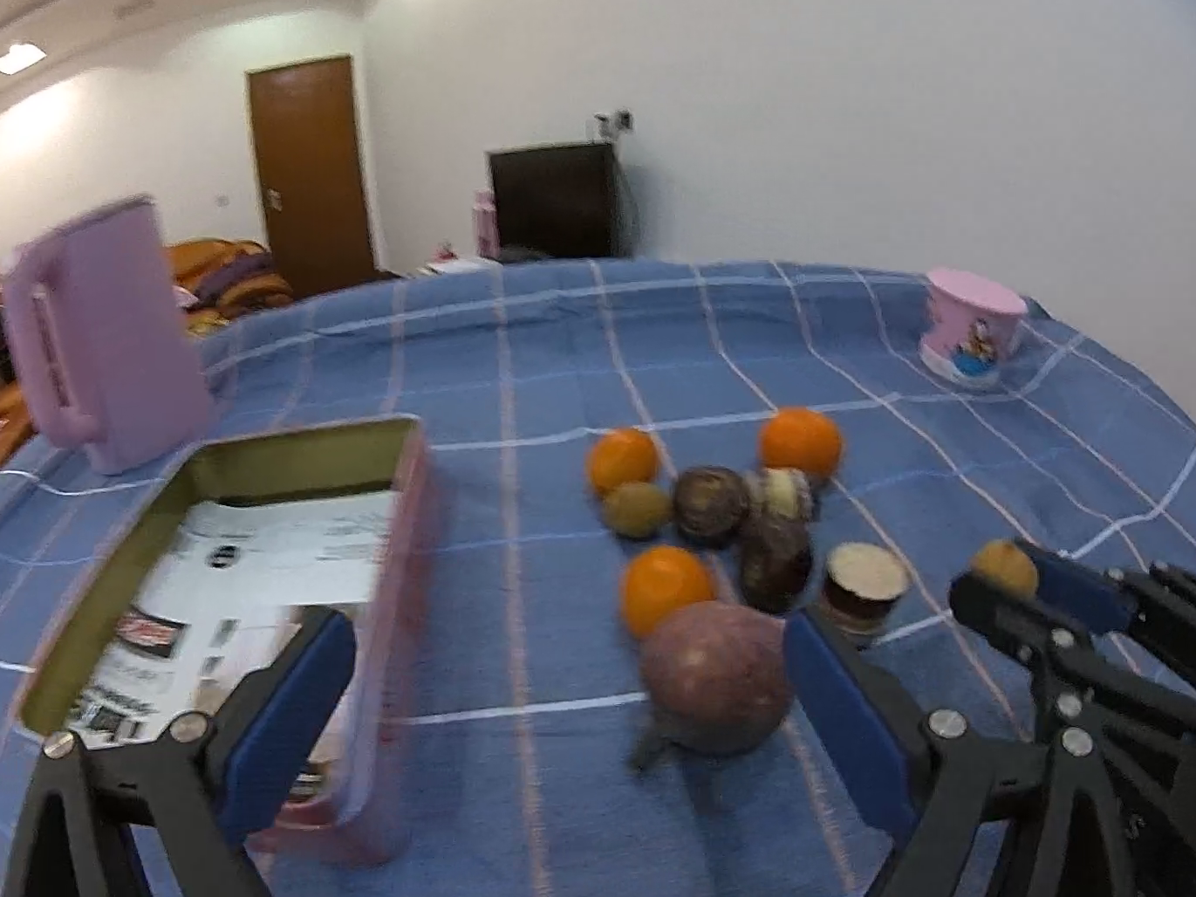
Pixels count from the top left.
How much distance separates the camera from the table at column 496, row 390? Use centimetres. 38.5 cm
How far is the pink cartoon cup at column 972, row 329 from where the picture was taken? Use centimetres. 34.3 cm
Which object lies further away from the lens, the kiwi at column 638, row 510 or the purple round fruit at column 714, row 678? the kiwi
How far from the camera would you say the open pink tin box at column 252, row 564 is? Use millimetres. 235 mm
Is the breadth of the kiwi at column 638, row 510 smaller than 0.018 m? no
